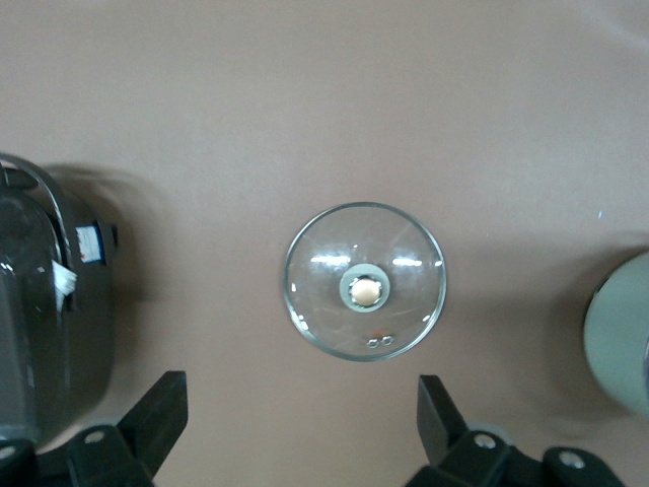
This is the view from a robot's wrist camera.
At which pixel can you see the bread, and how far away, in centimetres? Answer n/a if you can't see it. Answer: n/a
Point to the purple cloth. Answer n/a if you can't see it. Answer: n/a
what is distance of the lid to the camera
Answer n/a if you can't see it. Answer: 58 cm.
